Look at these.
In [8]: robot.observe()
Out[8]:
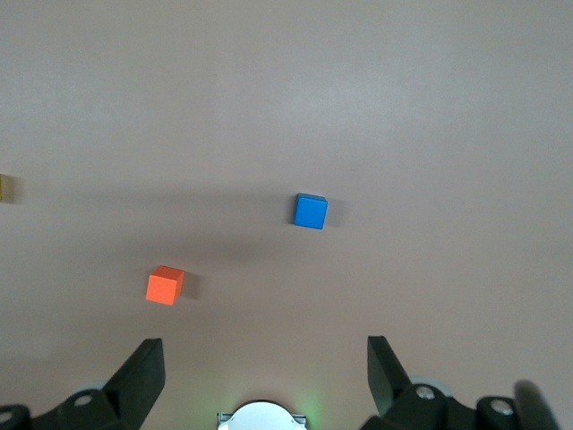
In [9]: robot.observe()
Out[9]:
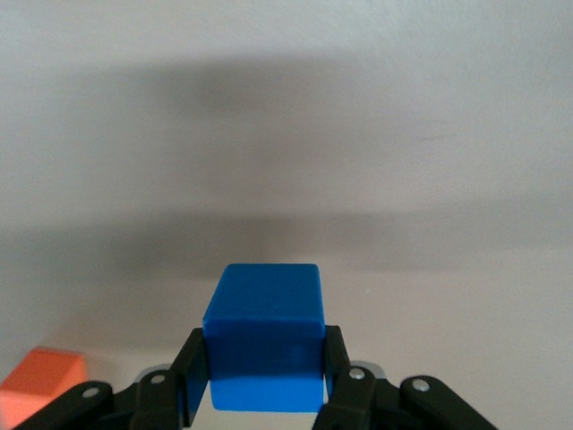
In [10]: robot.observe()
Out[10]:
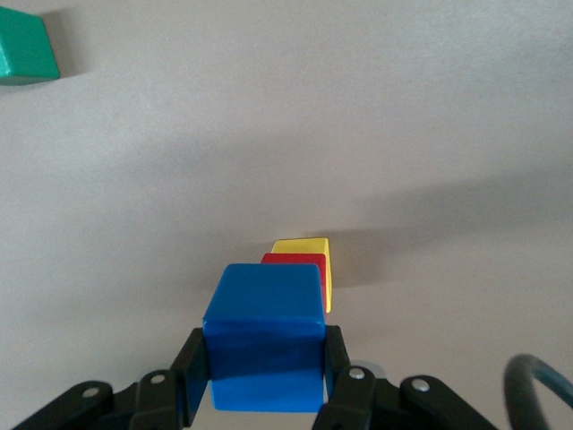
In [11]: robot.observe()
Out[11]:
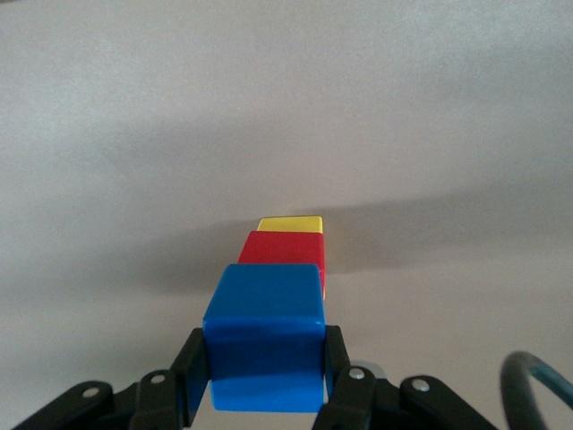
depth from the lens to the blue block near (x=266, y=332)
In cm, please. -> ~13.8 centimetres
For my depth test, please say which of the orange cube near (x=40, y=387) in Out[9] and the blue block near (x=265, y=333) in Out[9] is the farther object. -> the orange cube
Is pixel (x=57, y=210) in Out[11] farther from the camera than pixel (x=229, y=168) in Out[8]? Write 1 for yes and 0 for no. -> 0
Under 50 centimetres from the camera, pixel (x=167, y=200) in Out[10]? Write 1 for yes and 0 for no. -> 1
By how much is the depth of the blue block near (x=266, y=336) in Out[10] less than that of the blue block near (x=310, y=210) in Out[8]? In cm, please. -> 44.6 centimetres
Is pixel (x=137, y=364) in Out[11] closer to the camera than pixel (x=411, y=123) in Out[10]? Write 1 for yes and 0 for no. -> 0
